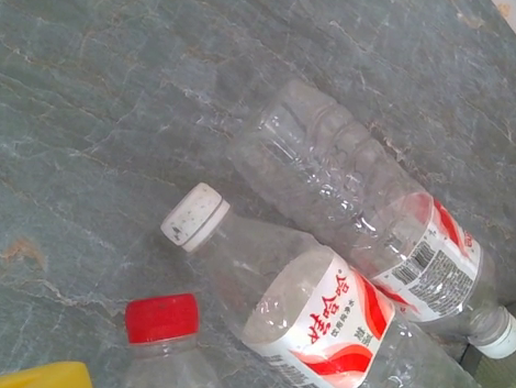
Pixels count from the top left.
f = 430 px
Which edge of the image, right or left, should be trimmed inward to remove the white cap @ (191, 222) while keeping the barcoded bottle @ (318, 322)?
Left
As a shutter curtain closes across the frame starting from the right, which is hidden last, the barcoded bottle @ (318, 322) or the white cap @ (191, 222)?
The white cap
